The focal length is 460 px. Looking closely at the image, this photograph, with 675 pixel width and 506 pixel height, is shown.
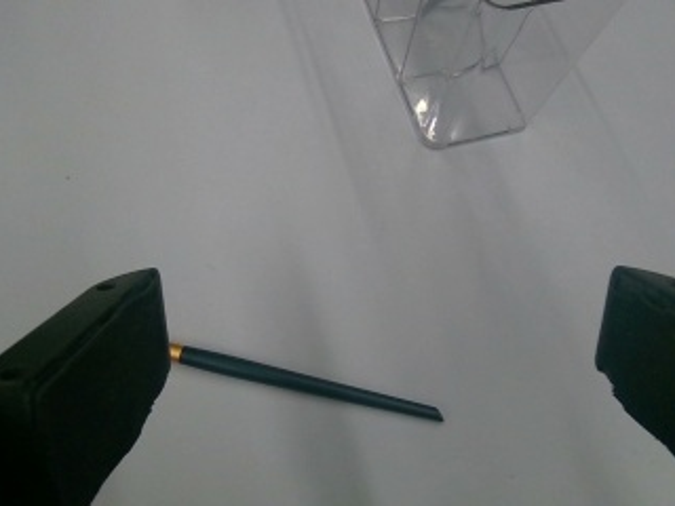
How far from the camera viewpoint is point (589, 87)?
0.251 meters

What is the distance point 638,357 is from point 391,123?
18.1cm

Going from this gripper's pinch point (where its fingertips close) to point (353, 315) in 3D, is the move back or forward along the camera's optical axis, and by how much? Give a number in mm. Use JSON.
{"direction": "forward", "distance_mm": 88}

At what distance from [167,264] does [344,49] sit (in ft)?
0.482

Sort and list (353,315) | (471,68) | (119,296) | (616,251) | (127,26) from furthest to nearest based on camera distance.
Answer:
(127,26) → (616,251) → (353,315) → (471,68) → (119,296)

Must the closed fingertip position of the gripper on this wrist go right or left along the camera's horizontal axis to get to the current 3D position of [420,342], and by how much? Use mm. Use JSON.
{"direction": "right", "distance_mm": 26}

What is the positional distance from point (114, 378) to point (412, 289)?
15.4cm

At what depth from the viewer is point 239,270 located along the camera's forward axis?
0.664ft

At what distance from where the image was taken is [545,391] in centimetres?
19.6

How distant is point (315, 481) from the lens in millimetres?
177

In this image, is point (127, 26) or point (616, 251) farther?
point (127, 26)

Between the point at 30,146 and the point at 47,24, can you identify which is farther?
the point at 47,24

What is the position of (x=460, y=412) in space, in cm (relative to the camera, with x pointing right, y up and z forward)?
(5.1, -6.6, 19.0)

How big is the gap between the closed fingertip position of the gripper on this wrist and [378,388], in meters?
0.094

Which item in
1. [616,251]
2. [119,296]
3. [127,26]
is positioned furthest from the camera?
[127,26]

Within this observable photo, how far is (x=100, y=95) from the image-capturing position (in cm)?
22.6

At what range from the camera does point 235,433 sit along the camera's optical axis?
181 millimetres

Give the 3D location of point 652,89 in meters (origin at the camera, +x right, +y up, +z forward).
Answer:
(0.178, 0.092, 0.255)

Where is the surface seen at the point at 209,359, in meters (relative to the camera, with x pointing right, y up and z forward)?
(-0.051, -0.043, 0.184)

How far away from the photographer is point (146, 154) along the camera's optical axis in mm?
217

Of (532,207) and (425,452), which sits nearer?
(425,452)

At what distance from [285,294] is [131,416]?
0.427 ft

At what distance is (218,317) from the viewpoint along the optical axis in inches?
7.68

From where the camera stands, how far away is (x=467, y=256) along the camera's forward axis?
21.3 cm

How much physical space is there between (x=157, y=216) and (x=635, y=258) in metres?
0.227

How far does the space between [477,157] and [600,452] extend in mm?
144

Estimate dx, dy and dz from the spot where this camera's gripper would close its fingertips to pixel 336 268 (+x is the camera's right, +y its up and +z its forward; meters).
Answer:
(-0.010, -0.001, 0.094)
